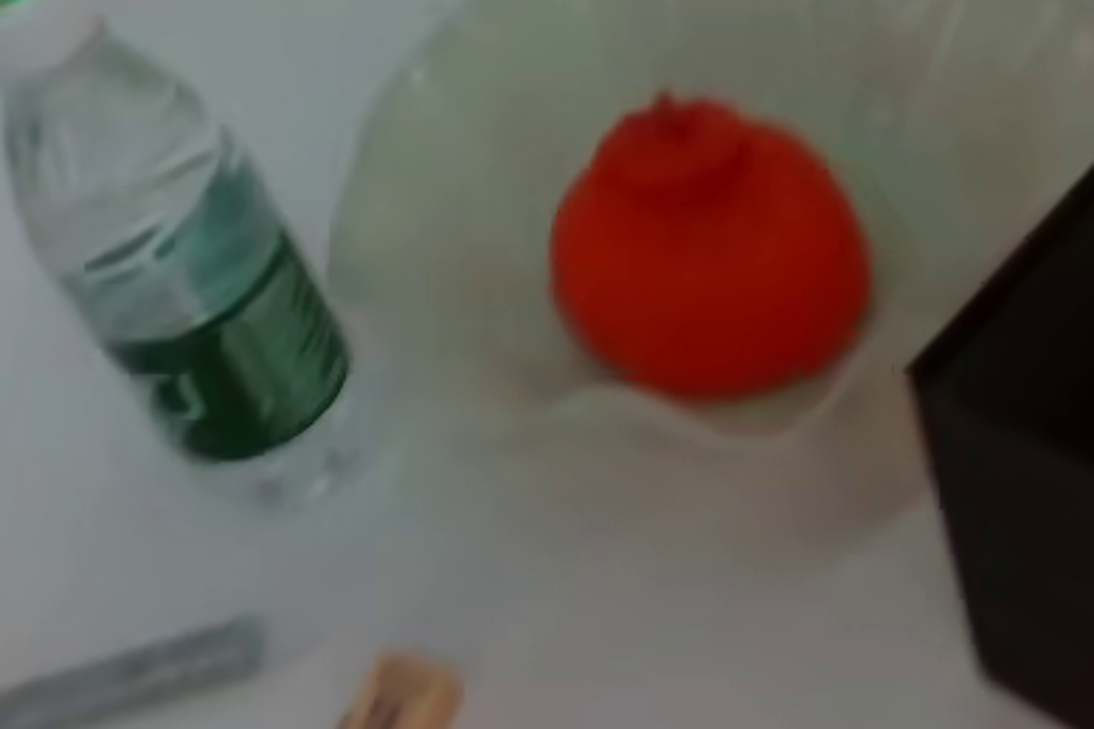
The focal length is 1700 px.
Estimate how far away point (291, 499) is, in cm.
48.4
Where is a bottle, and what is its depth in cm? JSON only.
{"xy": [147, 212], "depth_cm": 42.1}
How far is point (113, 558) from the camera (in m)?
0.495
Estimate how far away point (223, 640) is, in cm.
44.8
